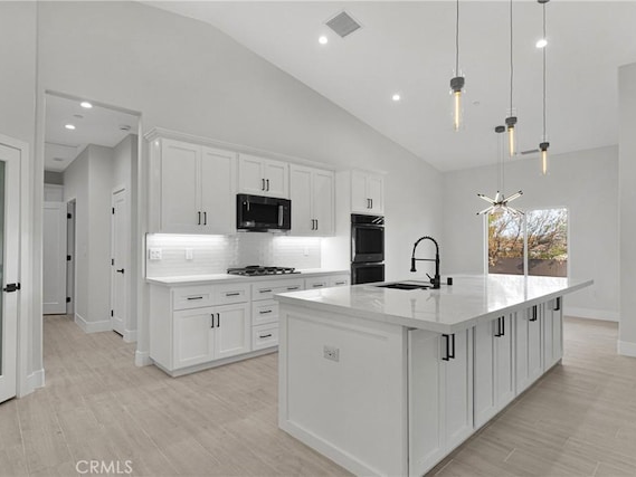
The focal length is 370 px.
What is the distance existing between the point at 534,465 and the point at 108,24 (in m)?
5.06

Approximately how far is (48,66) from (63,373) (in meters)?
2.90

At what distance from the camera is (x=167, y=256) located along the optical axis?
4048mm

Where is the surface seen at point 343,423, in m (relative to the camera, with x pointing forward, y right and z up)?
(2.06, 0.14, -1.03)

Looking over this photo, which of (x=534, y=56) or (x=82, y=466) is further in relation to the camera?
(x=534, y=56)

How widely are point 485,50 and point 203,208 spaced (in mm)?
3618

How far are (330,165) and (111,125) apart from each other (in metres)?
2.89

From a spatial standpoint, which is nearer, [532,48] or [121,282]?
[532,48]

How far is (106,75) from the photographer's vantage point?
366cm

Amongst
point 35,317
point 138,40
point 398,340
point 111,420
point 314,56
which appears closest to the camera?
point 398,340

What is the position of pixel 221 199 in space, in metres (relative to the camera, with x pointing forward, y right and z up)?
(4.13, -1.09, 0.44)

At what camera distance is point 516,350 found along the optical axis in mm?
2869

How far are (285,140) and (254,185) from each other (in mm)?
1170

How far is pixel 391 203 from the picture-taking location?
6893 millimetres

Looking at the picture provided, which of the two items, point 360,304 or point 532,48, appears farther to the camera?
point 532,48

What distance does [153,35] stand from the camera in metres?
4.01

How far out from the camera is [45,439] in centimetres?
232

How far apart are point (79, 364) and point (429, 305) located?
12.2 feet

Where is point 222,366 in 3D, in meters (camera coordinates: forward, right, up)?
(3.78, -0.98, -1.33)

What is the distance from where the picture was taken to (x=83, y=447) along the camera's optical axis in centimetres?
224

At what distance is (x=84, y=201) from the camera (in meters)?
5.62

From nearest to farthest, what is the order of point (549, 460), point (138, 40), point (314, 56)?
point (549, 460), point (138, 40), point (314, 56)

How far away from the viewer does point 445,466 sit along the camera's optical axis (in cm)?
207
